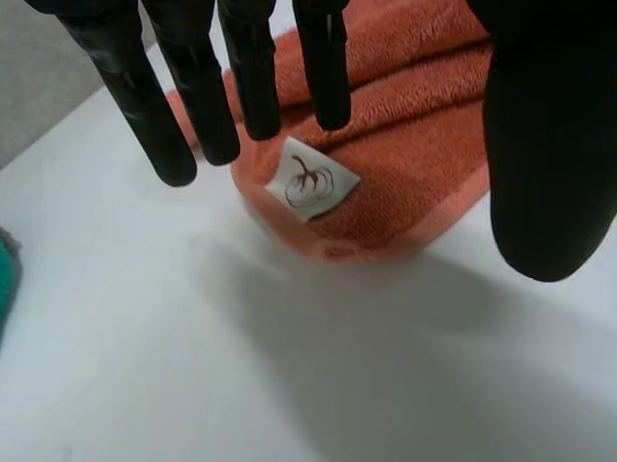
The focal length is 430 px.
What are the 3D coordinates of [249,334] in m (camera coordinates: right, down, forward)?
(-0.027, 0.047, 0.198)

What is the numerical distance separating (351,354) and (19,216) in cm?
38.2

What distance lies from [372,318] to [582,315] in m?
0.081

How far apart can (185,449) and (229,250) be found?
10.0 cm

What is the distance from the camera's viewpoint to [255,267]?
223 millimetres

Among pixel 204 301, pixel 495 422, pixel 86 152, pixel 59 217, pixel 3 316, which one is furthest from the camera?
pixel 86 152

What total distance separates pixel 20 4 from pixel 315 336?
0.643m

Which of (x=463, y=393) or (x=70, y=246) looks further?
(x=70, y=246)

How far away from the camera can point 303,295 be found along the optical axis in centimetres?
20.4

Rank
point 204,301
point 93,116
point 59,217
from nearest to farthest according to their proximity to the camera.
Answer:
point 204,301, point 59,217, point 93,116

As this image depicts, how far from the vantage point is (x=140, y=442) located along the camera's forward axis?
0.179m

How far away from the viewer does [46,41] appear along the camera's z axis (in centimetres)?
60.1

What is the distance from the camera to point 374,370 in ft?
0.558

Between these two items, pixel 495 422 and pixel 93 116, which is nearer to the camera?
pixel 495 422

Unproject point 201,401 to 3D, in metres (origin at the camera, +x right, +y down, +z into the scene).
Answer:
(-0.045, 0.071, 0.181)

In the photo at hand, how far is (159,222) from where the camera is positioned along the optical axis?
280mm

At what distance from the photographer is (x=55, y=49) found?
24.02 inches

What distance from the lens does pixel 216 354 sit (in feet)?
0.645

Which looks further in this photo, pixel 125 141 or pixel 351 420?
pixel 125 141

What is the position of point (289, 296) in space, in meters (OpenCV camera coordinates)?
(-0.009, 0.031, 0.205)

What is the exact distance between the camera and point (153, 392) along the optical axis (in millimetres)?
193

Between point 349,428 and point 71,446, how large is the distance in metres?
0.127

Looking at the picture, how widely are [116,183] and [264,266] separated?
193 millimetres
